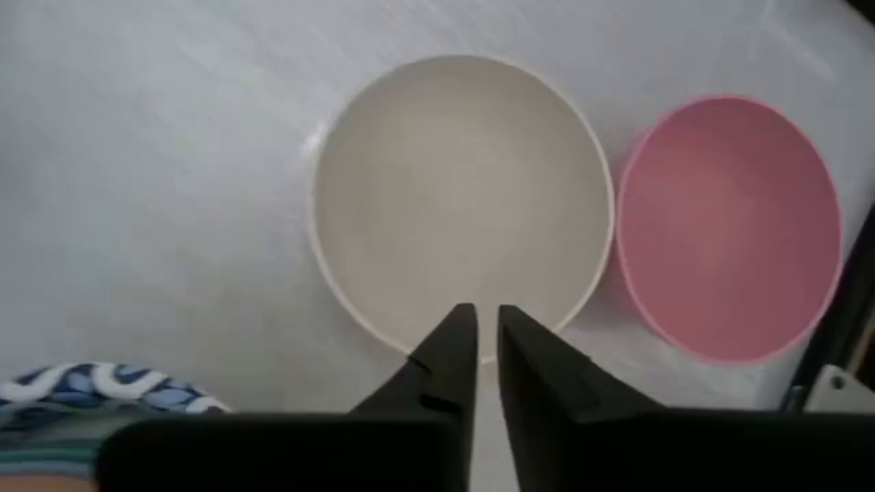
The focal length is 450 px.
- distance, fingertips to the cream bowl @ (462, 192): 0.19 metres
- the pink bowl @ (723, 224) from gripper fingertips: 0.27 metres
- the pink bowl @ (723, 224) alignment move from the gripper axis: 0.18 metres to the right, 0.04 metres down
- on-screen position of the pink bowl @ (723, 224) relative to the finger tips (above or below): above
